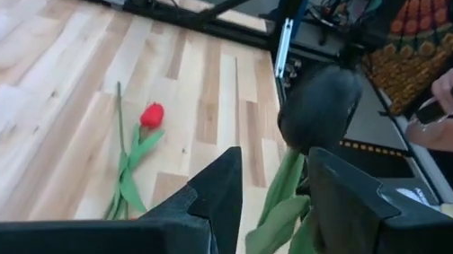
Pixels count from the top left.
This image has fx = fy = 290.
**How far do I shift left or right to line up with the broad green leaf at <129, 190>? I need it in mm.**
left 171 mm

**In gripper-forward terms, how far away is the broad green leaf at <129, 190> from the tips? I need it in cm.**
23.1 cm

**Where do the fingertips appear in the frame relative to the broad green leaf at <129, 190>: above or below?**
above

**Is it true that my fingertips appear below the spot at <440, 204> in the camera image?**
no

